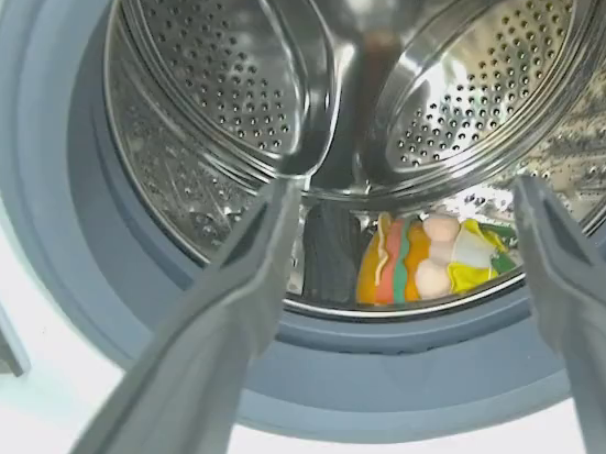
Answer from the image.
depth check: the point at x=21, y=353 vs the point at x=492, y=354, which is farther The point at x=492, y=354 lies farther out.
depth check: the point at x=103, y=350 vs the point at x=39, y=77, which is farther The point at x=103, y=350 lies farther out.
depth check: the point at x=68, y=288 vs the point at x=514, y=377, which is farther The point at x=514, y=377 lies farther out.
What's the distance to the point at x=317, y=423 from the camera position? Roughly 32.4 centimeters.
